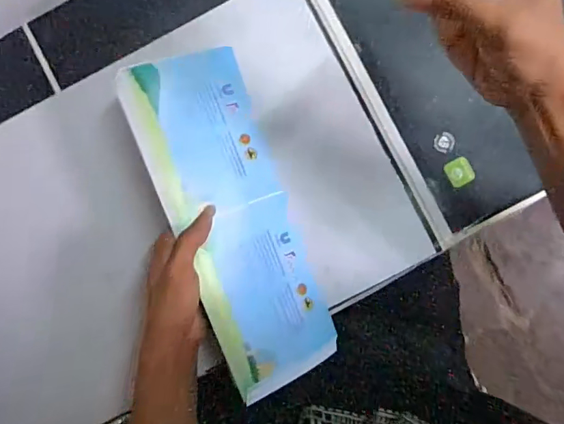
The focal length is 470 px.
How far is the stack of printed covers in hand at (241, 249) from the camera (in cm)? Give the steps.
Edge pixels: (165, 58), (295, 379)
Physical size ≈ 32.2 cm
Apparent size = √((295 - 165)² + (379 - 58)²) = 346 px
Distance = focal length · physical size / apparent size = 470 · 32.2 / 346 = 43.7 cm
